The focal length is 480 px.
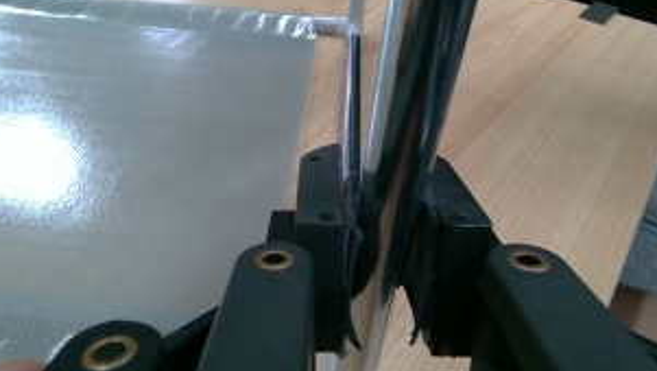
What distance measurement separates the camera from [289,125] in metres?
0.24

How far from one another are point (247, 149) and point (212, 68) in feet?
0.26

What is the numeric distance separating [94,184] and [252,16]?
182 mm

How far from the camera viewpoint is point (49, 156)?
207mm

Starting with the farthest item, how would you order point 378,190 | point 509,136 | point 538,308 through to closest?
point 509,136, point 378,190, point 538,308

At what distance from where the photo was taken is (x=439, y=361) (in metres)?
0.15

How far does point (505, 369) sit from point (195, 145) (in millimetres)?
181

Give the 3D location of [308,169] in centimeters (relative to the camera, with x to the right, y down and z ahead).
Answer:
(-0.4, -0.3, 10.0)

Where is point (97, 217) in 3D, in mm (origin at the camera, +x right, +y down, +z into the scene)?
(-90, 12, 183)

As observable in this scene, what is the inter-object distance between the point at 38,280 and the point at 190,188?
6.5 cm

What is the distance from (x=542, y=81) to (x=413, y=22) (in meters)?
0.27

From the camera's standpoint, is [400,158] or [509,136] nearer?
[400,158]

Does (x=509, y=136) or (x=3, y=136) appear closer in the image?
(x=3, y=136)

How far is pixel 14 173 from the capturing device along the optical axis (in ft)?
0.65

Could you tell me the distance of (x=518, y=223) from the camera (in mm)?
200

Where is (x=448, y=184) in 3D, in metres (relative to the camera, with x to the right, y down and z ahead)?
(0.023, 0.000, 0.091)

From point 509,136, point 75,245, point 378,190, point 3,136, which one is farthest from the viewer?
point 509,136

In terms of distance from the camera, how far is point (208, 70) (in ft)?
0.90

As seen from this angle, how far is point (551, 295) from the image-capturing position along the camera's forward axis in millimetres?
65

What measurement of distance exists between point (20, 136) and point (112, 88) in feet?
0.18

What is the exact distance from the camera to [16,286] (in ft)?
0.51

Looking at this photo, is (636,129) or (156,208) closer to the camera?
(156,208)

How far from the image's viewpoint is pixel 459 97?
27.5 centimetres
